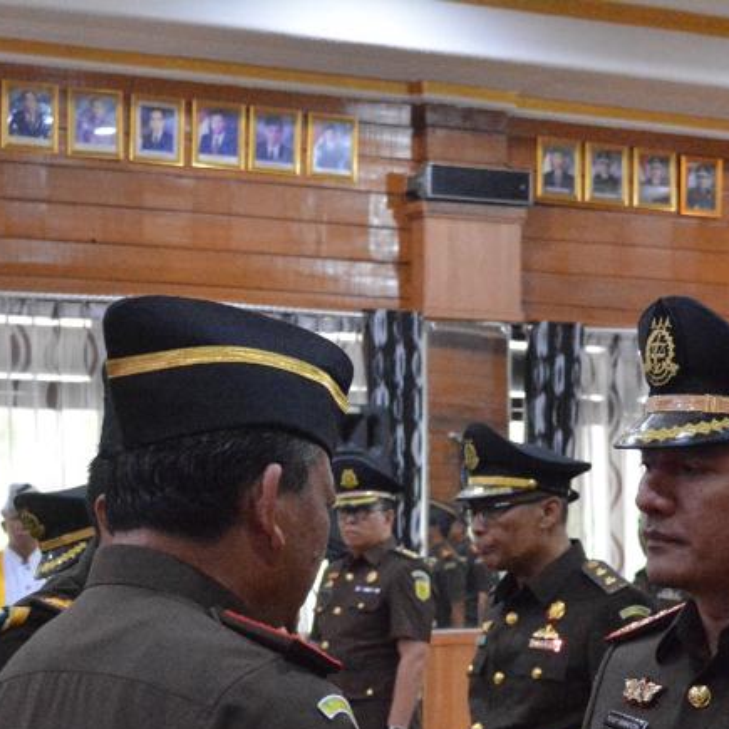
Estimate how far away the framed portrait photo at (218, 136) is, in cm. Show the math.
Endpoints: (218, 105), (218, 168)
Physical span ≈ 33.7 cm
Apparent span = 168 − 105 = 63 px
Focal length ≈ 1730 px
Distance from the camera = focal length × physical span / apparent span = 1730 × 33.7 / 63 = 925.4 cm
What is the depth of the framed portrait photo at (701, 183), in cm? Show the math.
Endpoints: (701, 158), (701, 217)
Physical span ≈ 36.3 cm
Apparent span = 217 − 158 = 59 px
Distance from the camera = focal length × physical span / apparent span = 1730 × 36.3 / 59 = 1064.4 cm
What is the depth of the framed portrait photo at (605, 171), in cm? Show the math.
Endpoints: (607, 145), (607, 205)
Physical span ≈ 35.6 cm
Apparent span = 205 − 145 = 60 px
Distance from the camera = focal length × physical span / apparent span = 1730 × 35.6 / 60 = 1026.5 cm
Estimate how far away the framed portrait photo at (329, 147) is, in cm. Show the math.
Endpoints: (333, 116), (333, 178)
Physical span ≈ 33.9 cm
Apparent span = 178 − 116 = 62 px
Distance from the camera = focal length × physical span / apparent span = 1730 × 33.9 / 62 = 945.9 cm
